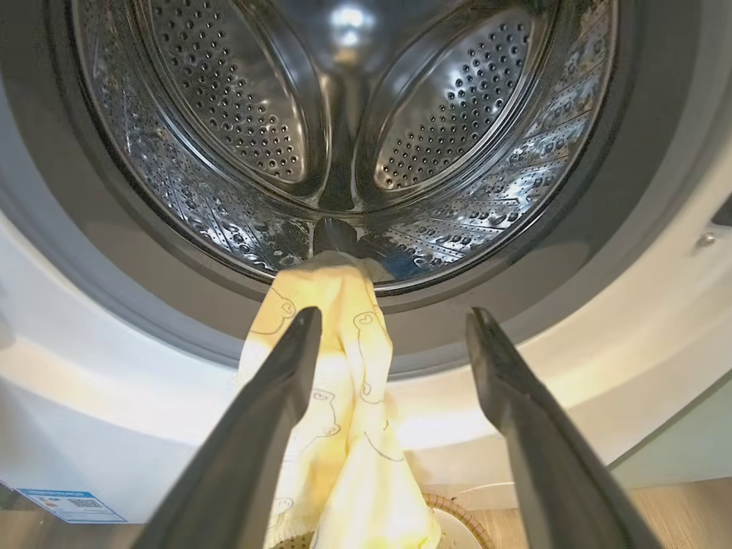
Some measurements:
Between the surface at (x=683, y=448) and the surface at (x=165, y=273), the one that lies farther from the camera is the surface at (x=683, y=448).
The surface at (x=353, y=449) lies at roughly 10.1 inches from the camera.
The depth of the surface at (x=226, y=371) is 10.3 inches.
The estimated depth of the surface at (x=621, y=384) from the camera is 10.3 inches.
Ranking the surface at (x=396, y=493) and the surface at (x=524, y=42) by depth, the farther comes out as the surface at (x=524, y=42).
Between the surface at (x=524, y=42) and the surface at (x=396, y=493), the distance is 19.3 inches.
